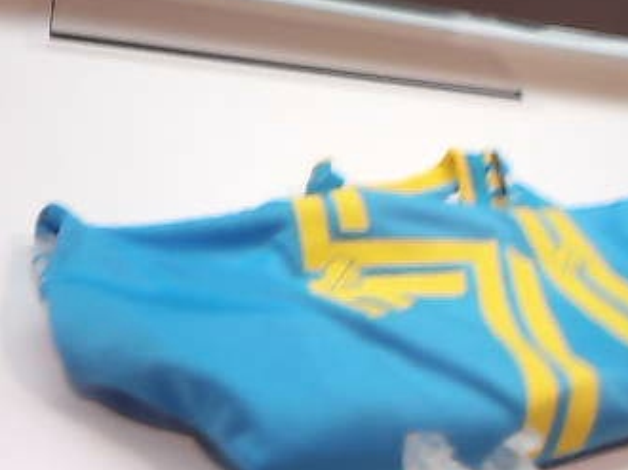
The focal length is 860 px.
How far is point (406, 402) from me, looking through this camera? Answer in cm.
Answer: 35.4 centimeters
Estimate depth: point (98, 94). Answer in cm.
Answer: 57.0 centimeters
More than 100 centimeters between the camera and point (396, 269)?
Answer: no
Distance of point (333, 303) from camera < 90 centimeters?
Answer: yes
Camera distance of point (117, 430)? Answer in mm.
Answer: 357 millimeters
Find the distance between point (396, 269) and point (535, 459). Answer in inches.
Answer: 4.9 inches
